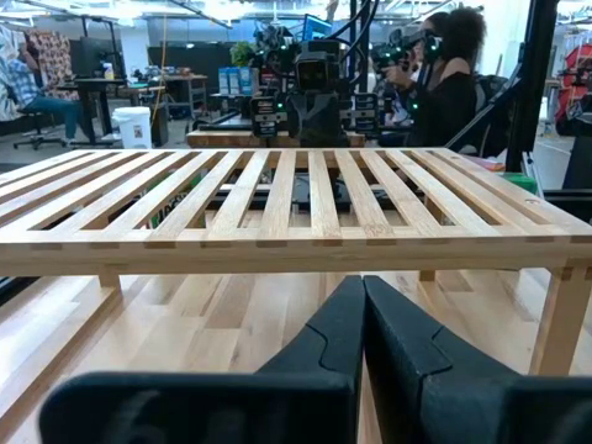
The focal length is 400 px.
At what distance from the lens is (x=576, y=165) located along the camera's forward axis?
3.042m

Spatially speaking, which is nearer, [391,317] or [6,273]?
[391,317]

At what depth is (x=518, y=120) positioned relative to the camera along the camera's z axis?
683 millimetres

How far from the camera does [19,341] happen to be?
0.414 meters

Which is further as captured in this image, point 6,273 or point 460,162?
point 460,162

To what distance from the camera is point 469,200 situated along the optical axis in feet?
0.907

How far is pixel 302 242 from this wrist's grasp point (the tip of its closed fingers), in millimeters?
100

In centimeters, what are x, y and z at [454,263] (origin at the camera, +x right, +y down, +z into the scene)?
(8.6, 2.3, 21.0)

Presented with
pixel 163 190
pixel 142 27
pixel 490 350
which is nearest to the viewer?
pixel 163 190

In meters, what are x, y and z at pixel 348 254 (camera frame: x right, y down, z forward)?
(0.028, 0.017, 0.209)

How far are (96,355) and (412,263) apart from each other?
0.323m

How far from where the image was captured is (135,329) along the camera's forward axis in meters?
0.425

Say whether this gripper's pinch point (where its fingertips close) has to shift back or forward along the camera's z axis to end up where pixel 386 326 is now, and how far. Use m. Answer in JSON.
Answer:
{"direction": "back", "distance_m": 0.032}

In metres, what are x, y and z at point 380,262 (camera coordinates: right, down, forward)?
(0.045, 0.021, 0.210)

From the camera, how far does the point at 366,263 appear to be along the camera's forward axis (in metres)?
0.211

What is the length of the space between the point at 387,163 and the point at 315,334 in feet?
1.099

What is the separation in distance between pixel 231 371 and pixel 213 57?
16.620 ft

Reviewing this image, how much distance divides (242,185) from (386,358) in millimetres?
235

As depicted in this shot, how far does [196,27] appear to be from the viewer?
477.0 centimetres

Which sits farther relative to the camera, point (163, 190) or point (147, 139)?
point (147, 139)

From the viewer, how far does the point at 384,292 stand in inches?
3.55

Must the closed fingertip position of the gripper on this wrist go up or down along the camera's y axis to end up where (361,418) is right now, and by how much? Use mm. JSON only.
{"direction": "down", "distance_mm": 131}

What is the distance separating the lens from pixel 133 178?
337 mm

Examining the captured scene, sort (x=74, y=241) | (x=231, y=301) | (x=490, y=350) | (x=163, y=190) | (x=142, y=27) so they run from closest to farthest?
(x=74, y=241)
(x=163, y=190)
(x=490, y=350)
(x=231, y=301)
(x=142, y=27)

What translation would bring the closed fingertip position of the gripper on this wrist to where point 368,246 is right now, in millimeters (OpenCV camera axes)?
(19, -7, 99)

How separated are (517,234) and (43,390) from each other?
0.384 metres

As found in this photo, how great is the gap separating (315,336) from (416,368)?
0.059ft
